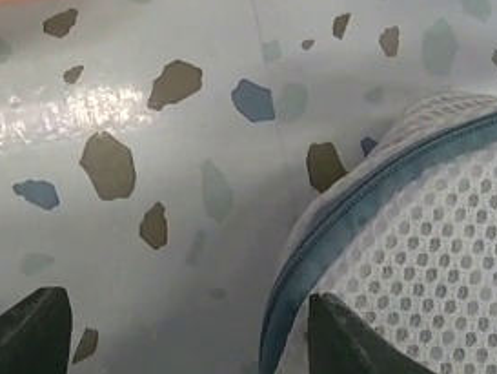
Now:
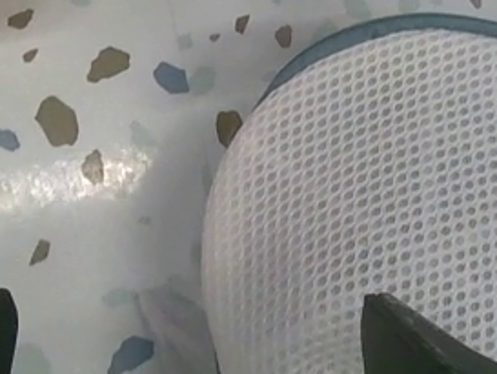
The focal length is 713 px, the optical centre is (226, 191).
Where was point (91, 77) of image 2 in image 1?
[153, 103]
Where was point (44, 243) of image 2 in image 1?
[91, 333]
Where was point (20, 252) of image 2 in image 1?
hidden
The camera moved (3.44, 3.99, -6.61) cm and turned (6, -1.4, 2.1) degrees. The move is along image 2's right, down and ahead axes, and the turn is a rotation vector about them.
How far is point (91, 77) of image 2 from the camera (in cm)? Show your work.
In image 1: (153, 103)
Lens distortion: small
Without the rotation = (153, 103) rotated by (-6, 1.4, -2.1) degrees = (169, 181)
Parallax in y = 181 − 77 = 104 px
Pixels from centre = 181 − 191 = -10 px
Depth = (focal length × move down − pixels from centre × move ahead) ÷ parallax = (713 × 3.99 − (-10) × (-6.61)) ÷ 104 = (2844.87 − 66.1) ÷ 104 = 2778.77 ÷ 104 = 26.7 cm
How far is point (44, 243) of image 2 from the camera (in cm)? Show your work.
In image 1: (91, 333)
Lens distortion: small
Without the rotation = (91, 333) rotated by (-6, 1.4, -2.1) degrees = (112, 416)
Parallax in y = 416 − 243 = 173 px
Pixels from centre = 416 − 191 = 225 px
Depth = (focal length × move down − pixels from centre × move ahead) ÷ parallax = (713 × 3.99 − 225 × (-6.61)) ÷ 173 = (2844.87 − (-1487.25)) ÷ 173 = 4332.12 ÷ 173 = 25.0 cm
